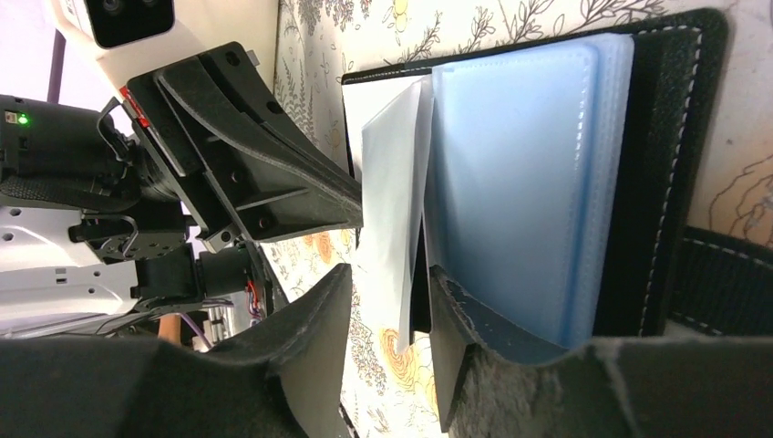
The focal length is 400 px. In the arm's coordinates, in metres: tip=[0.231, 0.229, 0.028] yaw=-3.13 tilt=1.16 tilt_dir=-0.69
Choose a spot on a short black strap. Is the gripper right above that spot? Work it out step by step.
Short black strap: at (723, 287)
Spot straight below the gripper: (403, 268)
Error right in the picture ≈ 0.091 m
Error up in the picture ≈ 0.022 m (measured parallel to the ground, though from here the point appears below the landing spot)
Picture right, in the arm's axes = (cos(yaw), sin(yaw)) = (cos(-3.13), sin(-3.13)) = (-1.000, -0.012)
Picture up, in the arm's axes = (-sin(yaw), cos(yaw)) = (0.012, -1.000)
Move = error right * picture right + error up * picture up = 0.091 * (-1.000, -0.012) + 0.022 * (0.012, -1.000) = (-0.091, -0.023) m
Target = tip + move = (0.231, 0.229) + (-0.091, -0.023) = (0.140, 0.206) m
Distance to move = sqrt((-0.091)^2 + (-0.023)^2) = 0.094 m
Lined up (within 0.02 m)? 0.094 >= 0.02, so no
